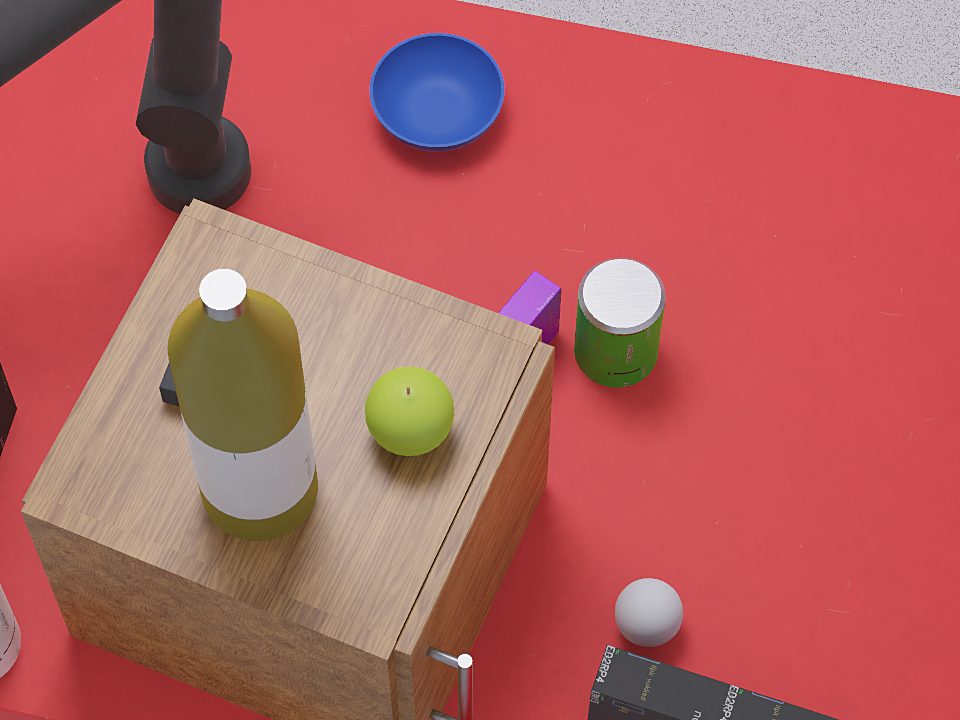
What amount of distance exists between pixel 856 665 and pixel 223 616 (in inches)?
21.63

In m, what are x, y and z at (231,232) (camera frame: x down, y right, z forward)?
(-0.100, -0.196, 2.028)

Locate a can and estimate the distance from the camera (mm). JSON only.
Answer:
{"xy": [619, 322], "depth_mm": 2162}

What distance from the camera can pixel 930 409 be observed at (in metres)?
2.248

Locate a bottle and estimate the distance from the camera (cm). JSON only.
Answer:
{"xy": [244, 408], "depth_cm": 171.0}

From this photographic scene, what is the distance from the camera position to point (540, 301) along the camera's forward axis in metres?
2.203

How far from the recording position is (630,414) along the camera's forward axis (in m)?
2.246

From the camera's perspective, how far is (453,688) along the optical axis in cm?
212.7

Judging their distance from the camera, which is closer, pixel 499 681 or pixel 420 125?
pixel 499 681

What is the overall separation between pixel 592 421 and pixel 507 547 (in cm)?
17.0

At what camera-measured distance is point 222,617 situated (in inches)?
76.38

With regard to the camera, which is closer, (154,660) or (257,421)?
(257,421)

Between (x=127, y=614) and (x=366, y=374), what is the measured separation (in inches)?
10.89

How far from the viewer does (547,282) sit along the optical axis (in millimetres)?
2211

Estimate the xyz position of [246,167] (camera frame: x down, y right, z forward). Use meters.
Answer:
(-0.174, -0.211, 2.322)

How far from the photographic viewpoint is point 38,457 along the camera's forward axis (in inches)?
87.66

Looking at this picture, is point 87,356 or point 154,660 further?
point 87,356

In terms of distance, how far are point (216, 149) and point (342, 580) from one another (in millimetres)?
541

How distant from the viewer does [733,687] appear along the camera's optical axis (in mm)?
2040
